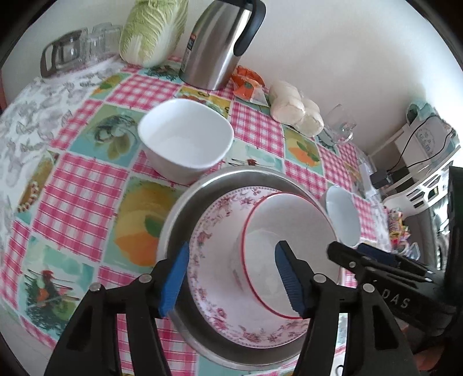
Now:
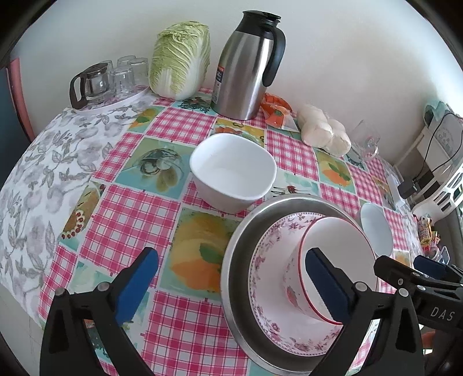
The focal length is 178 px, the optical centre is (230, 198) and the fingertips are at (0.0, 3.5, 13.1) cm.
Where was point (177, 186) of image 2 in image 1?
[128, 154]
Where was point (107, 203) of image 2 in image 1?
[59, 173]
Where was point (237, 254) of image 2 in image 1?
[178, 228]
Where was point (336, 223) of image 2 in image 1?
[294, 201]
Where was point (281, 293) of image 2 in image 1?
[230, 275]
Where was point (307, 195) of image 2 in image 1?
[266, 169]
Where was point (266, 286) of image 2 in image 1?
[211, 266]
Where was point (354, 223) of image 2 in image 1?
[317, 204]
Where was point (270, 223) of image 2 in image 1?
[219, 195]
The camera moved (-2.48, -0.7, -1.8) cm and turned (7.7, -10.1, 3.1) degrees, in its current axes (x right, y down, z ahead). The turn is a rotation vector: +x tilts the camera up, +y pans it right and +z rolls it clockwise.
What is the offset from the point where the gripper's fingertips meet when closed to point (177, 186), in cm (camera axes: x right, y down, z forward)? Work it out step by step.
In image 1: (128, 154)
Lens distortion: too large to triangulate
Depth by eye ≈ 26.0 cm
Right of the camera ≈ -8.0 cm
Down from the camera ≈ -1.9 cm
Offset = (right, down, depth) − fingertips = (-8.0, -1.9, 26.0) − (0.0, 3.5, 13.1) = (-8.0, -5.4, 12.9) cm
Between the fingers? no
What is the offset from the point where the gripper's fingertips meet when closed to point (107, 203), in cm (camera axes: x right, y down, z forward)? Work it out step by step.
In image 1: (59, 173)
Lens distortion: too large to triangulate
Depth by eye ≈ 21.7 cm
Right of the camera ≈ -18.2 cm
Down from the camera ≈ 0.7 cm
Offset = (right, down, depth) − fingertips = (-18.2, 0.7, 21.7) − (0.0, 3.5, 13.1) = (-18.2, -2.8, 8.6) cm
Between the fingers? no
